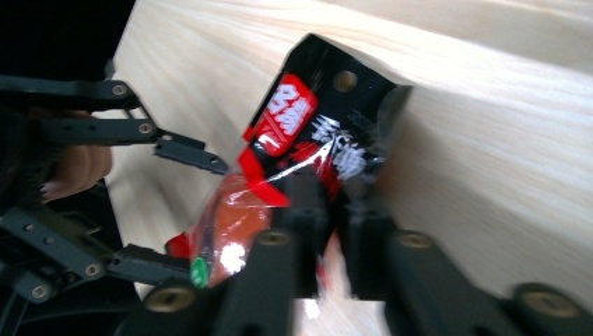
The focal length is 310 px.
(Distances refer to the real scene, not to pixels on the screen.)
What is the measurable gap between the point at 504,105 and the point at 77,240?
7.34 inches

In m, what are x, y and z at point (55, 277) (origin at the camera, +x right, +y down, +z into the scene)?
(-0.114, 0.052, 0.142)

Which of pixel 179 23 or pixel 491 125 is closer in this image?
pixel 491 125

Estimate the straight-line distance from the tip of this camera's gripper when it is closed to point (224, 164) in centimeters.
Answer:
6.2

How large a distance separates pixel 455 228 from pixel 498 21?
68 mm

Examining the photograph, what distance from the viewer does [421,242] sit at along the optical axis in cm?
6.5

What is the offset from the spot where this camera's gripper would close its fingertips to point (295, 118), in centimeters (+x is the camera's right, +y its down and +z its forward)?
(-0.9, -2.5, 0.2)

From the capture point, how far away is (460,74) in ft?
0.334

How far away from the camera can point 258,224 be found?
10.0 centimetres

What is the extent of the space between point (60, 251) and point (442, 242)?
164 millimetres

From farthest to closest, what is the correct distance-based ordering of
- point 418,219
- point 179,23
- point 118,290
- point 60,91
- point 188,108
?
point 118,290 > point 179,23 > point 188,108 > point 60,91 > point 418,219

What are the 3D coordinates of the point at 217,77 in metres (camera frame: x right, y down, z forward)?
(-0.056, -0.064, 0.216)

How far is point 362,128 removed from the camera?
0.301 ft

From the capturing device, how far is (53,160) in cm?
15.1

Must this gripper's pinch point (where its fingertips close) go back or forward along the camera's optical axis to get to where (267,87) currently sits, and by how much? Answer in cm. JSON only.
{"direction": "forward", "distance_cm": 6.1}

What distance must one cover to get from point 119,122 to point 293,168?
0.318 feet

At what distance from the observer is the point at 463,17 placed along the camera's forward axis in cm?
10.5

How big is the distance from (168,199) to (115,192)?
0.123 m

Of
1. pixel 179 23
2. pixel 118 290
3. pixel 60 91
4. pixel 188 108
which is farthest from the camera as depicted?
pixel 118 290

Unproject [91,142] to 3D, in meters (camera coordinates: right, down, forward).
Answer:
(-0.101, -0.013, 0.148)

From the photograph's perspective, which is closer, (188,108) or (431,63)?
(431,63)

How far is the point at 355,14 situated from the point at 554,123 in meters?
0.093

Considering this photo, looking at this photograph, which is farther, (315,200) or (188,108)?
(188,108)

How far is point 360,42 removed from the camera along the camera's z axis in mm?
134

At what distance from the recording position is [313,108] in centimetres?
10.7

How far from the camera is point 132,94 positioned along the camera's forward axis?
0.151 meters

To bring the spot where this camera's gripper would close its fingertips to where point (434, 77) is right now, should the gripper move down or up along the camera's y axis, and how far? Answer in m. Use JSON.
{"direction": "up", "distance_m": 0.039}
